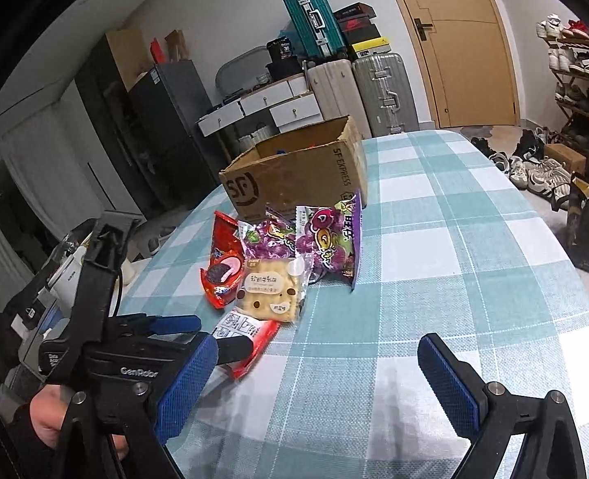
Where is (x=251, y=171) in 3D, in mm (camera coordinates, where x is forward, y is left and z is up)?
(347, 62, 98)

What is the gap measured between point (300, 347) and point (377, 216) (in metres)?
0.191

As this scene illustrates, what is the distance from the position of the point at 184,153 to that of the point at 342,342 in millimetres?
2371

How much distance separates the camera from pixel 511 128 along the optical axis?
4.924ft

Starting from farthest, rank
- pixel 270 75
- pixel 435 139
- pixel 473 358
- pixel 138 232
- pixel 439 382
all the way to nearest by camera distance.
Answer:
pixel 138 232 → pixel 270 75 → pixel 435 139 → pixel 473 358 → pixel 439 382

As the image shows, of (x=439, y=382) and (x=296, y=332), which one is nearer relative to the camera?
(x=439, y=382)

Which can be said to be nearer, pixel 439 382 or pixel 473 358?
pixel 439 382

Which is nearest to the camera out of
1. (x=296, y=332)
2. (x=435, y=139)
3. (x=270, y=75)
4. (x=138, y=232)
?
(x=296, y=332)

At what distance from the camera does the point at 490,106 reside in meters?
1.569

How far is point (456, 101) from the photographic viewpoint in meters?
1.683

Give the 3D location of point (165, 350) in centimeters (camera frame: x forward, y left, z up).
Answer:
(12.3, 7.8, -6.2)

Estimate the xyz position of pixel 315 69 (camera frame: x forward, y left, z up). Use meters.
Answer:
(1.467, -0.111, 1.202)

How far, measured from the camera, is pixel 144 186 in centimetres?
256.9

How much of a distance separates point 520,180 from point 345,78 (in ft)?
4.172

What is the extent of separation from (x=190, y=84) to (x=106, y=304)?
100.39 inches

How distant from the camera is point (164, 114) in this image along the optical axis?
186.2 centimetres

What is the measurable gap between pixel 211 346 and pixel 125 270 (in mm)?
840

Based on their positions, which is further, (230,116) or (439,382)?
(230,116)

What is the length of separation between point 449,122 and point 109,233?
2.541 m

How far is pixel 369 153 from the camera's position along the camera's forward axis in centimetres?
51.5

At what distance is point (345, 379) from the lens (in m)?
0.160

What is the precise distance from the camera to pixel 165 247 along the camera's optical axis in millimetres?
552

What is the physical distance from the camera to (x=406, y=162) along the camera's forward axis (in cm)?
41.5
